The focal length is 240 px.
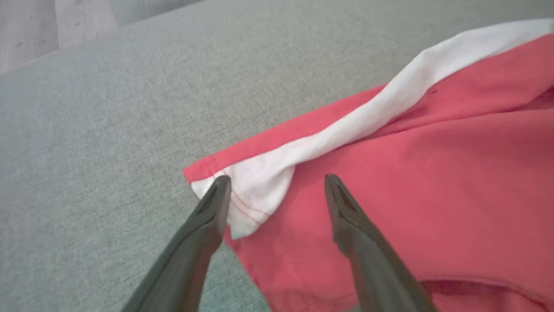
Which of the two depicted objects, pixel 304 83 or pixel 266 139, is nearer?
pixel 266 139

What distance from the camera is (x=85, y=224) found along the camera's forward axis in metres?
0.123

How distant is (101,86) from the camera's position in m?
0.179

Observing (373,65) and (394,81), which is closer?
(394,81)

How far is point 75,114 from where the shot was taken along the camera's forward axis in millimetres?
165

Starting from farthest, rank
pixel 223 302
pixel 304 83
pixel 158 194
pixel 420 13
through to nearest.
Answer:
pixel 420 13, pixel 304 83, pixel 158 194, pixel 223 302

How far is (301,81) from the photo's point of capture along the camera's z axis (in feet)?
0.558

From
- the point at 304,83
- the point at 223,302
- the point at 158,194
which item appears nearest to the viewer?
the point at 223,302

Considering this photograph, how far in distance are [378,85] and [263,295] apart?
15.1 centimetres

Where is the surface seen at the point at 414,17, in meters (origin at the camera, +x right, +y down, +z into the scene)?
(0.123, -0.125, 0.209)

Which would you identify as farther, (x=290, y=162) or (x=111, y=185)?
(x=111, y=185)

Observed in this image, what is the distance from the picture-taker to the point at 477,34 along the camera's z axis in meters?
0.151

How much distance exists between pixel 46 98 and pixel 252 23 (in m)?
0.179

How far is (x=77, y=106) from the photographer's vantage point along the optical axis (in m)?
0.170

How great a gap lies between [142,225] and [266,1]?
0.232m

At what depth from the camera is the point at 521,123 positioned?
0.116 meters

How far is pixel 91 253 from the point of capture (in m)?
0.115

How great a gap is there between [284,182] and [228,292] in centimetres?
5.8

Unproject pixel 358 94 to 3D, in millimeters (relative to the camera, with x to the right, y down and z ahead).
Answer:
(53, -40, 153)

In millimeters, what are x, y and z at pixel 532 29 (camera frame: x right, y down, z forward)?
(168, -84, 145)

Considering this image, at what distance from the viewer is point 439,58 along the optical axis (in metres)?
0.150

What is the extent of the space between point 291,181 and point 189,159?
0.213 ft

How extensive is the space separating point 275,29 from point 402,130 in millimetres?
140
